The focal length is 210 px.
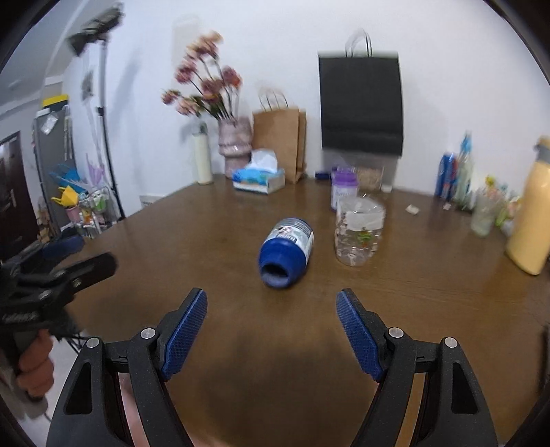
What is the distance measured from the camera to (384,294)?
0.25 m

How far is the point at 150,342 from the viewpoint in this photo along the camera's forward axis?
0.210 feet

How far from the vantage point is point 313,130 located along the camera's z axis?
69.4cm

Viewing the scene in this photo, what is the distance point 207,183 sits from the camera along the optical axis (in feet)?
2.51

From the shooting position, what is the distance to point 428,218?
43.7cm

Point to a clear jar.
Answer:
(359, 230)

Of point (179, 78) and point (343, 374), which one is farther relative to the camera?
point (179, 78)

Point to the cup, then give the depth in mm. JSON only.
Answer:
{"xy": [287, 252], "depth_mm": 252}

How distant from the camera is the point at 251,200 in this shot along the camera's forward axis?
0.57 meters

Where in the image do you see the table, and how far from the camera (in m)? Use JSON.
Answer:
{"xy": [171, 248], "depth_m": 0.372}

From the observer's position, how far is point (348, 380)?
6.00 inches

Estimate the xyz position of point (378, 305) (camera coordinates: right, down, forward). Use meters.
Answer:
(0.133, 0.090, 0.231)

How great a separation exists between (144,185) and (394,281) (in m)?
1.47

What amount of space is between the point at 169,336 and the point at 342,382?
165 mm

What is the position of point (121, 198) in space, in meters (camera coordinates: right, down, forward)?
(-1.246, -0.284, 1.411)

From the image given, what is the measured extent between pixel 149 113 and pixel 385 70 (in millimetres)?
1180

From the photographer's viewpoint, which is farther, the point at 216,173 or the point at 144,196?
the point at 144,196

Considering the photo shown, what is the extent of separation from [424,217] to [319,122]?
47.8 cm

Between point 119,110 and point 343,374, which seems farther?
point 119,110

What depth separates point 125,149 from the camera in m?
1.14
